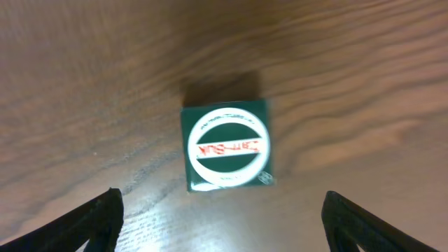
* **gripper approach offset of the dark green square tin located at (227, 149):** 6.4 cm.
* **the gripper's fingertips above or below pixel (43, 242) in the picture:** Above.
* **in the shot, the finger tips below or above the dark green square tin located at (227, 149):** Below.
